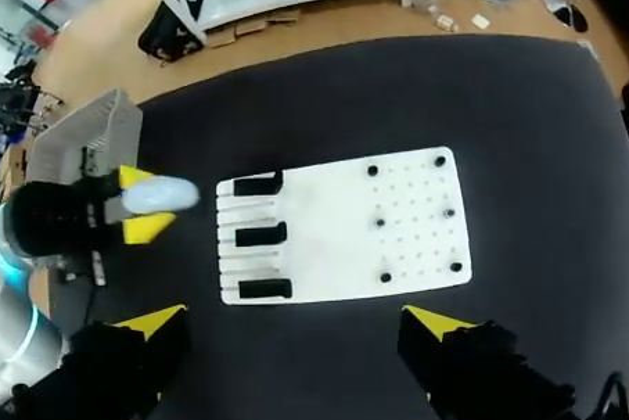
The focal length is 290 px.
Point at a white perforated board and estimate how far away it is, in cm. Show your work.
Pixel: (337, 254)
Opposite edges: (331, 164), (349, 299)
Size in the image = √((349 − 331)² + (299 − 164)²) = 136 px
Physical size ≈ 15.6 cm
Distance = focal length × physical size ÷ size in the image = 290 × 15.6 ÷ 136 = 33.3 cm
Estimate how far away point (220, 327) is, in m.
0.345
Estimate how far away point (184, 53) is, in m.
1.410
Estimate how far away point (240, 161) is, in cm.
37.9
